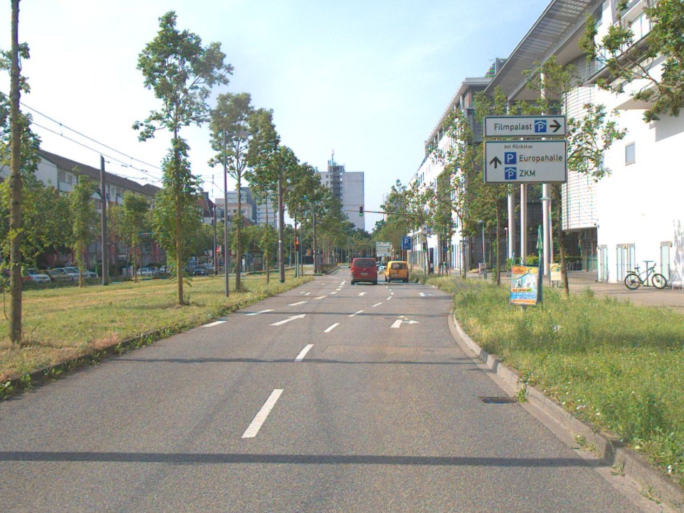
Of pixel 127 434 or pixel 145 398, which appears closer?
pixel 127 434

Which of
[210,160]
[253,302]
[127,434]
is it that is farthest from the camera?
[210,160]

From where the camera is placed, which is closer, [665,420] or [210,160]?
[665,420]

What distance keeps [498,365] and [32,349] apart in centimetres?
700

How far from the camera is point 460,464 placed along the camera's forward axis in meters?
6.68

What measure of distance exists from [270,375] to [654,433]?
6.33 m

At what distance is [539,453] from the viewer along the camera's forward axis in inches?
278

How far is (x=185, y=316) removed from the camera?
2170 cm

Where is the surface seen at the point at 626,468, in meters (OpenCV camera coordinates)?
(2.13, 1.51, 6.43)

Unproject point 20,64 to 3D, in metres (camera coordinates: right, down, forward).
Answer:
(-5.09, -2.89, 14.04)

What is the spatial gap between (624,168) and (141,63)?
103ft

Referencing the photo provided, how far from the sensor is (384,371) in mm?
12532

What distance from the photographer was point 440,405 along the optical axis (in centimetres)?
953

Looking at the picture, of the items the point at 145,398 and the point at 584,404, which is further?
the point at 145,398

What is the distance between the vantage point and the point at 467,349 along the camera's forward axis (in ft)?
51.6

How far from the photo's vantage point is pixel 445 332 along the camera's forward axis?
19428 millimetres

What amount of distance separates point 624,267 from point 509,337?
36267mm

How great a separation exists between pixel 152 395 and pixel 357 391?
2414 millimetres

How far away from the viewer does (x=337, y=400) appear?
9840mm

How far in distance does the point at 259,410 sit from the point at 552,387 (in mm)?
3244

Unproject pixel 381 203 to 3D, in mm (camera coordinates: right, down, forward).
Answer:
(3601, -4547, 79351)

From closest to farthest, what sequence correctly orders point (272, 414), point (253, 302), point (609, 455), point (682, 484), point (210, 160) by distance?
1. point (682, 484)
2. point (609, 455)
3. point (272, 414)
4. point (253, 302)
5. point (210, 160)

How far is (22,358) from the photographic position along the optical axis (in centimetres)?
1240
